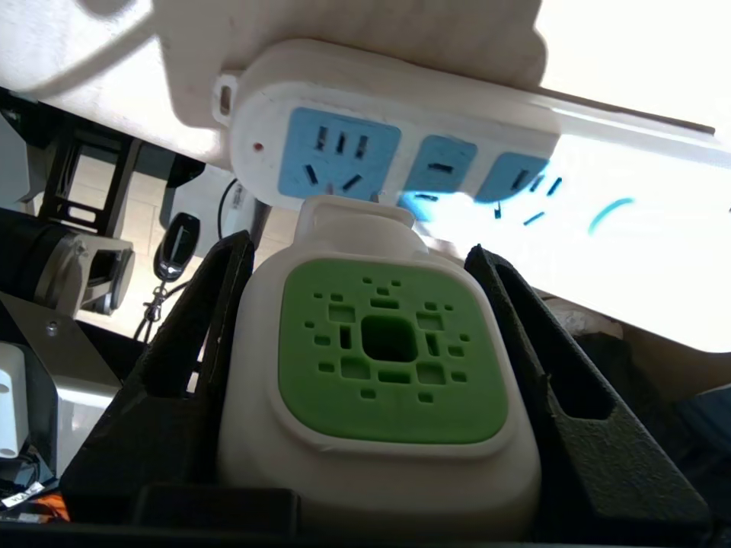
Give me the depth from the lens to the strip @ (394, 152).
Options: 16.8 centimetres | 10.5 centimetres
16.8 centimetres
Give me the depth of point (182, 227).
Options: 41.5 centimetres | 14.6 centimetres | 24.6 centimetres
41.5 centimetres
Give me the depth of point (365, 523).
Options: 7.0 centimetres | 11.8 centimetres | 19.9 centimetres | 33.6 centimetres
7.0 centimetres
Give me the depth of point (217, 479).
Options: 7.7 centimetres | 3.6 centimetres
7.7 centimetres
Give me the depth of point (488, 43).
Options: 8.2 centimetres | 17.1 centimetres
17.1 centimetres
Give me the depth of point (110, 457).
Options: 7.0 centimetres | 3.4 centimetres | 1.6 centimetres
7.0 centimetres
